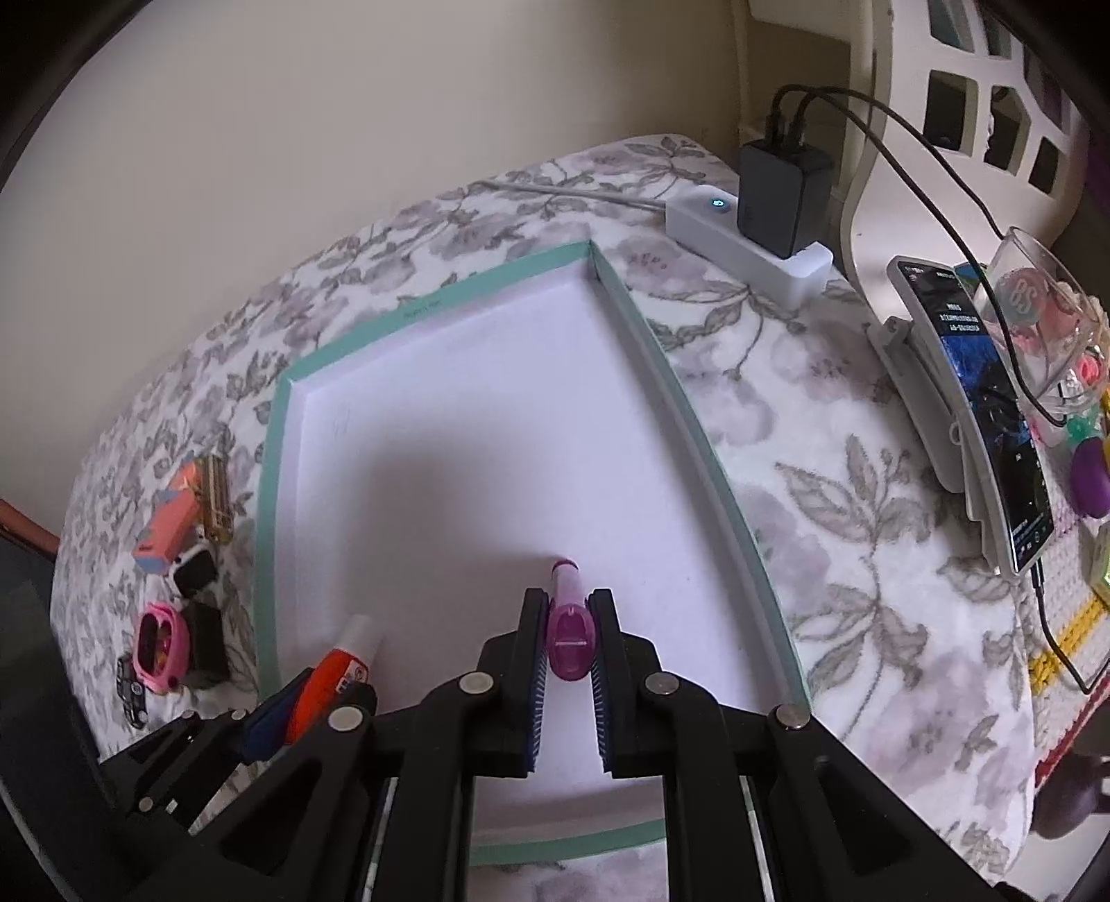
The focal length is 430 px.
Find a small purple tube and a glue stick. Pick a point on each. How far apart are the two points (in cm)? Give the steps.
Small purple tube: pixel (569, 632), depth ≈ 10.5 cm
Glue stick: pixel (340, 670), depth ≈ 15.7 cm
Gap across the image ≈ 10.8 cm
Depth gap = 15.7 - 10.5 = 5.2 cm
Distance = √(gap across the image² + depth gap²) = √(10.8² + 5.2²) = 12.0 cm
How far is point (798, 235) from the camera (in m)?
0.179
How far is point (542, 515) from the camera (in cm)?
19.2
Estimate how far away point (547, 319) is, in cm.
24.3
